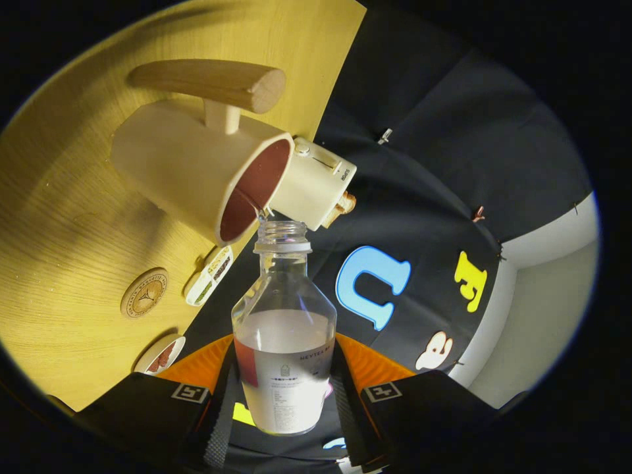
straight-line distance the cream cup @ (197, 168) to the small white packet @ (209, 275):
344 millimeters.
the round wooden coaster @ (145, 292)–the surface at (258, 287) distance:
194 millimeters.
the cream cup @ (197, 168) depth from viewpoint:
74 millimeters.
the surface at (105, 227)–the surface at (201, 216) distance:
113 millimeters.
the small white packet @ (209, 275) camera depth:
361 millimeters.
